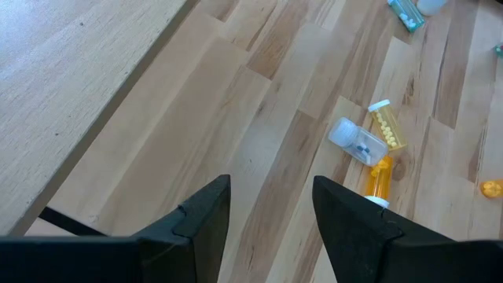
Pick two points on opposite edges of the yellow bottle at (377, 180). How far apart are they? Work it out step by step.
Actual size ≈ 2.4 cm
Opposite edges: (368, 180), (389, 182)
Size in the image = √((389 − 368)² + (182 − 180)²) = 21 px
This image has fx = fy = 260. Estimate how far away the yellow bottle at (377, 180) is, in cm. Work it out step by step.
Depth = focal length × actual size / size in the image = 260 × 2.4 / 21 = 29.7 cm
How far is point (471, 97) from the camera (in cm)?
38.4
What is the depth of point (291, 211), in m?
0.287
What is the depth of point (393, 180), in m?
0.320
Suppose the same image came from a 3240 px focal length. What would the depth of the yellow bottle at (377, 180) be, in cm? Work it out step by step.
Depth = focal length × actual size / size in the image = 3240 × 2.4 / 21 = 370.3 cm
